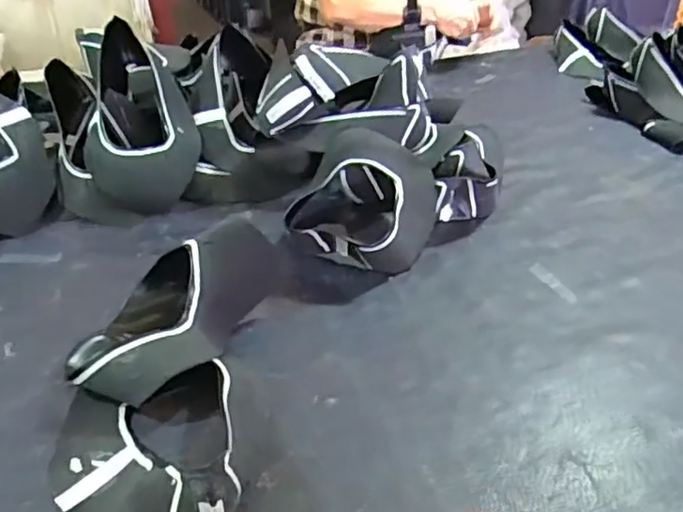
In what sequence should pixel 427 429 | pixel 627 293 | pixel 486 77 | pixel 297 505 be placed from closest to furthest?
1. pixel 297 505
2. pixel 427 429
3. pixel 627 293
4. pixel 486 77

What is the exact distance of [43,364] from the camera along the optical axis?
58.5cm

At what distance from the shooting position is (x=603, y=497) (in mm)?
446

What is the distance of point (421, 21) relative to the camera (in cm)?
125.2

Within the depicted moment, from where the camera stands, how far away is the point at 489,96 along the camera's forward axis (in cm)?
122.5

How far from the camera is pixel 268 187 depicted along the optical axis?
87.0 cm

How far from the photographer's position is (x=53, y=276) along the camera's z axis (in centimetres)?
70.8

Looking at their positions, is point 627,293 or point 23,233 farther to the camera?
point 23,233

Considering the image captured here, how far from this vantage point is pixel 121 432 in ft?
1.673

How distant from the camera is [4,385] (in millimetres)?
560

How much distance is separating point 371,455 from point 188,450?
0.467ft

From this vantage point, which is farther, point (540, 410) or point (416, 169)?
point (416, 169)

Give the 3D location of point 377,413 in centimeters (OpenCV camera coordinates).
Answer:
(3.0, 13.1, 52.0)

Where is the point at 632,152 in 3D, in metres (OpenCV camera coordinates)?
(0.441, -0.157, 0.934)

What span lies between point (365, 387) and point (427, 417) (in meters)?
0.060

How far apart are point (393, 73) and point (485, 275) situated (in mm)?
307

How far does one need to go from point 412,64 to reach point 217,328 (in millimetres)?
441

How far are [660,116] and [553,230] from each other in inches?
15.10

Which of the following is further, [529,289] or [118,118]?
[118,118]

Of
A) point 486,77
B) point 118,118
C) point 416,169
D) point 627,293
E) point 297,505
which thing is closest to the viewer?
point 297,505

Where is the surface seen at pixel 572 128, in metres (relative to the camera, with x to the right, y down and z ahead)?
(0.370, -0.204, 0.991)

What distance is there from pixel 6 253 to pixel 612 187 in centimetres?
77.8

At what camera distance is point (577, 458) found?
0.478m
